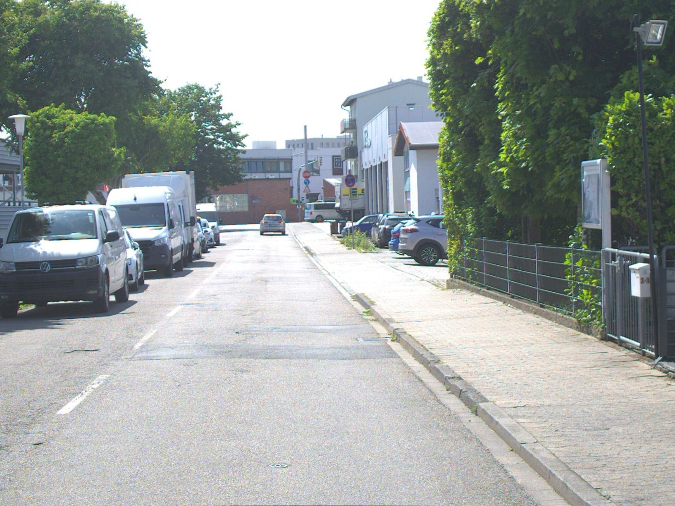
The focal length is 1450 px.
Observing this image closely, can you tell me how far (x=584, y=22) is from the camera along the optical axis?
1831 cm

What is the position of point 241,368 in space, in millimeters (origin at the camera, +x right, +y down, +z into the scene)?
(-1027, 1234, 15516)

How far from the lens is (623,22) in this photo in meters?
18.6

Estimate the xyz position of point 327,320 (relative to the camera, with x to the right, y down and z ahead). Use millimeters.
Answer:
(-161, 1065, 22978)

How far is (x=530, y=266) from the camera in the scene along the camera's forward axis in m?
22.4

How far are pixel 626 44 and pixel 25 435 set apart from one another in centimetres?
1326

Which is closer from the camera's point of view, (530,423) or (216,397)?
(530,423)

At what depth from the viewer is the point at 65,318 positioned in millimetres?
24426

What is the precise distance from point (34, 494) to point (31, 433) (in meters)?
2.64

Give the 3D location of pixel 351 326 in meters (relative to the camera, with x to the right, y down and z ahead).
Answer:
(0.21, 1.09, 21.60)

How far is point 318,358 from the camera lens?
16585mm

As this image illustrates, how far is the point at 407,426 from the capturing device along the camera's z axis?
11166 millimetres

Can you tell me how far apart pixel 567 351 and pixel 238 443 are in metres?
6.28

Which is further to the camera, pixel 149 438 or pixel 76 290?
pixel 76 290

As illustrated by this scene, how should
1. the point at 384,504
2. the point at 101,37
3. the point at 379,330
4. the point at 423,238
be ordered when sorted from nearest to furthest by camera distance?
the point at 384,504 < the point at 379,330 < the point at 423,238 < the point at 101,37

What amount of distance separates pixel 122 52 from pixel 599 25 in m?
45.0

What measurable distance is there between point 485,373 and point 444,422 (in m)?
2.86

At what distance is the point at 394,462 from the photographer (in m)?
9.51

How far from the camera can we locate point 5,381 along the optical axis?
14693 millimetres

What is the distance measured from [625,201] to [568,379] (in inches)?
198

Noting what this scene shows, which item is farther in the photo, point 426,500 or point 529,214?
point 529,214

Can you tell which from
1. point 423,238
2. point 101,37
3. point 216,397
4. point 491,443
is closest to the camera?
point 491,443

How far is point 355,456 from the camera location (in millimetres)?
9886
